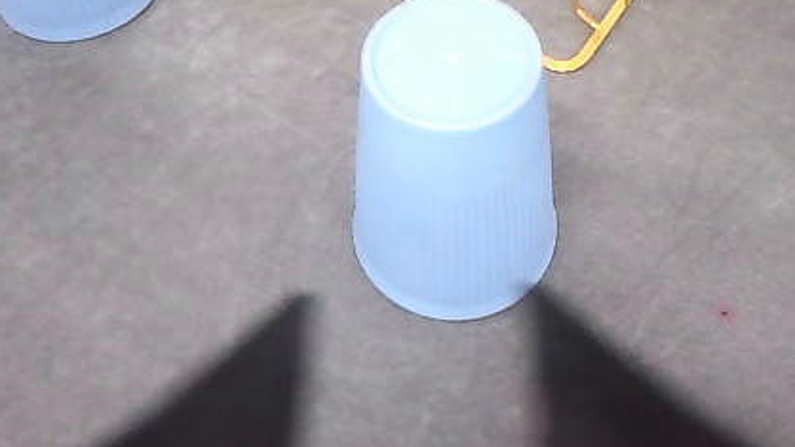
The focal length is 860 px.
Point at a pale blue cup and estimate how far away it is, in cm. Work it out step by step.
Pixel: (453, 233)
Opposite edges: (356, 155), (550, 155)
Apparent size = 550 - 356 = 194 px
True size ~ 6.5 cm
Depth = focal length * true size / apparent size = 860 * 6.5 / 194 = 28.8 cm
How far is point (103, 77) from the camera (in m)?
0.40
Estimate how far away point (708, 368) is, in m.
0.31
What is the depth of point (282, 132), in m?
0.38
